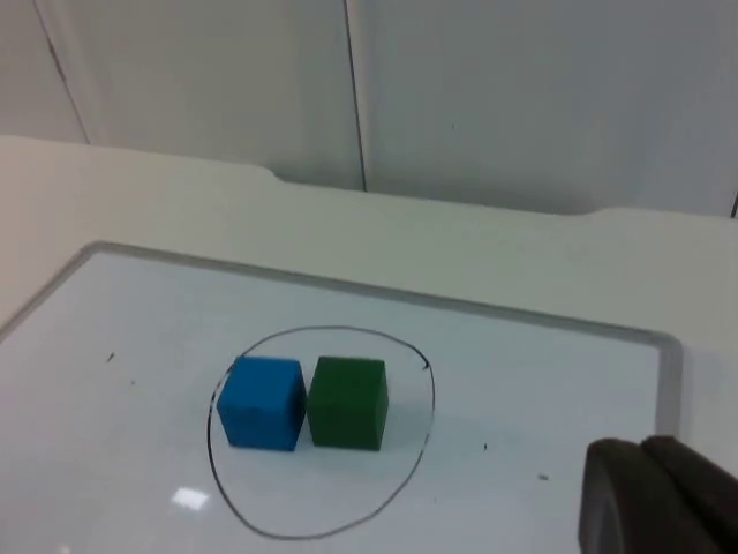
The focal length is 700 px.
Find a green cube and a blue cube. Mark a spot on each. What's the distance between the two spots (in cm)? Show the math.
Green cube: at (347, 398), depth ≈ 48.9 cm
Blue cube: at (262, 395), depth ≈ 50.0 cm
Difference in the image plane ≈ 6.1 cm
Depth difference = 50.0 − 48.9 = 1.1 cm
Straight-line distance = √(difference in the image plane² + depth difference²) = √(6.1² + 1.1²) = 6.2 cm
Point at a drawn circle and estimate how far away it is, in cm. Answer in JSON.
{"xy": [419, 354], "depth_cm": 59.3}
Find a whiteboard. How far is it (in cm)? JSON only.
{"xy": [119, 354], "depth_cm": 61.9}
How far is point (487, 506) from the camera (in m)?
0.476
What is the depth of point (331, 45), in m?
0.742
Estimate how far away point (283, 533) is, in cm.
47.1
